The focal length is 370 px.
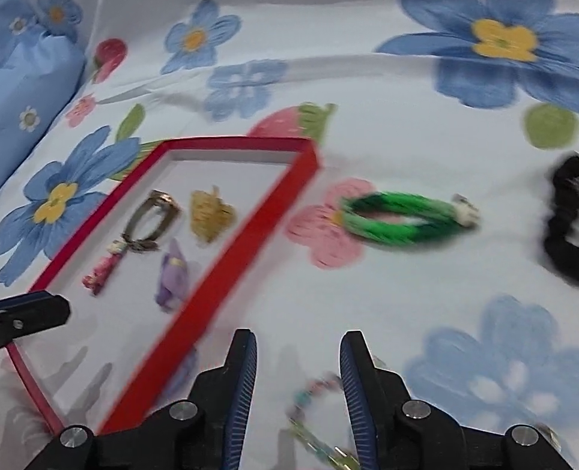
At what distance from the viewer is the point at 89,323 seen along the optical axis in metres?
0.28

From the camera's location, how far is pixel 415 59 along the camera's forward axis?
325mm

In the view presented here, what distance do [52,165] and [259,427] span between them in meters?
0.55

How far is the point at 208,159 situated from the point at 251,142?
70 millimetres

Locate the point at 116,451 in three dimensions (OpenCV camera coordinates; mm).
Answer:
(-38, 47, 64)

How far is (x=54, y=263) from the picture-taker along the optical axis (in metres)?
0.32

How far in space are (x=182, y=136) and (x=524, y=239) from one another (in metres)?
0.38

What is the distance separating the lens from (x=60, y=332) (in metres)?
0.28

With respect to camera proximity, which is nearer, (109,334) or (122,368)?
(122,368)

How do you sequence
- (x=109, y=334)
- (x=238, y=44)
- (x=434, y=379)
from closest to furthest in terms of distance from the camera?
1. (x=434, y=379)
2. (x=109, y=334)
3. (x=238, y=44)

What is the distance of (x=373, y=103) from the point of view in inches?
12.65

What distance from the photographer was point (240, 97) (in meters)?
0.42

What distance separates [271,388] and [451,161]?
0.651 ft

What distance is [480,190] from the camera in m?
0.22

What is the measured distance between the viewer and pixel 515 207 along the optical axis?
206 millimetres

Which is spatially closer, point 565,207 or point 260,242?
point 565,207

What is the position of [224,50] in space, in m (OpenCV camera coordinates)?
(-0.090, -0.258, 0.468)

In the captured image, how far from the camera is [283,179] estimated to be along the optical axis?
0.876ft

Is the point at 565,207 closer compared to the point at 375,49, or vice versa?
the point at 565,207

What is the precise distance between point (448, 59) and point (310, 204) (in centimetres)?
20.8

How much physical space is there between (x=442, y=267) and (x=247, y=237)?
126mm

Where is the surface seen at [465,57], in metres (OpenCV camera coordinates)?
(0.177, -0.181, 0.314)

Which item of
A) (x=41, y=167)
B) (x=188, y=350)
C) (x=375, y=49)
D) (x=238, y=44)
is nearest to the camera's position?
(x=188, y=350)
